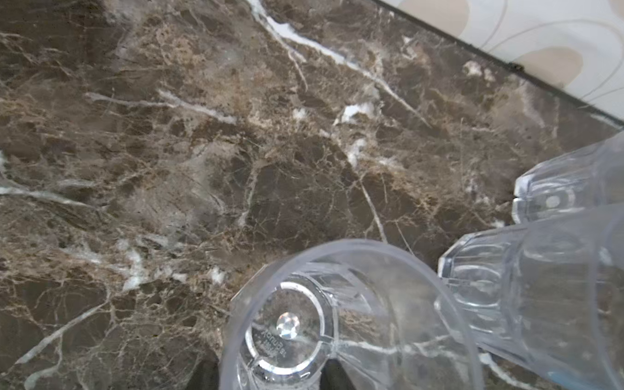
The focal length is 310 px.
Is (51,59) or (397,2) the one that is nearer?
(51,59)

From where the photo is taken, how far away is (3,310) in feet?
0.422

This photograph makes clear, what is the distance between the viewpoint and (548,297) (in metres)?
0.149

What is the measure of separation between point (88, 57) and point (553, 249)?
0.251 meters

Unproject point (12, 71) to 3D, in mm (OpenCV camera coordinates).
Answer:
(-160, -62, 145)

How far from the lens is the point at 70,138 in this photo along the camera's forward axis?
0.494ft

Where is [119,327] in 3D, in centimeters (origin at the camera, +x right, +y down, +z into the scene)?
(-9.9, 6.4, 14.5)

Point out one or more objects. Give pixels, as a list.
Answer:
- glass [380,308]

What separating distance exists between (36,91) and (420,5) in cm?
27.2

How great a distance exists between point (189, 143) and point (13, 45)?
104 mm

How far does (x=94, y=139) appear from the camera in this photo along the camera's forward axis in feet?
0.508

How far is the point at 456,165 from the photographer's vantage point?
9.26 inches

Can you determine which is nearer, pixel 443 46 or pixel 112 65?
pixel 112 65

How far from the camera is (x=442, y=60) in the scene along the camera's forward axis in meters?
0.247

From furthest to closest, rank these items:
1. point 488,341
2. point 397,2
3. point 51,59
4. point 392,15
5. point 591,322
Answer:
point 397,2 → point 392,15 → point 488,341 → point 51,59 → point 591,322

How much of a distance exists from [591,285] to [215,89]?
19.4cm

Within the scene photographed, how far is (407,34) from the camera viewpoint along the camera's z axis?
240 mm

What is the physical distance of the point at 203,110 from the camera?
0.178 m
